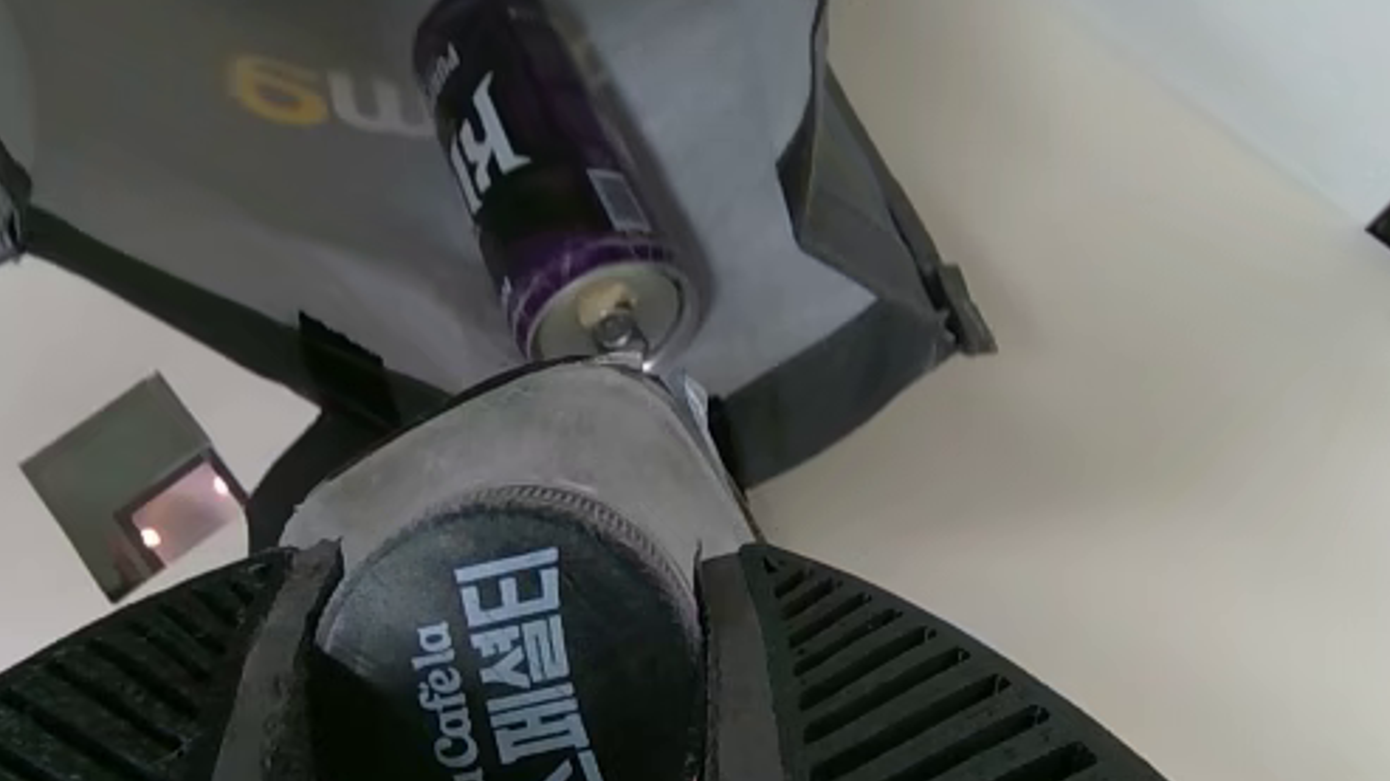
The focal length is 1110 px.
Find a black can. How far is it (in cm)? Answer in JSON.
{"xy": [582, 263], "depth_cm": 31.4}
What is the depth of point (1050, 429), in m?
0.387
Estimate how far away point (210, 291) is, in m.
0.261
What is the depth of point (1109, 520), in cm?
37.4
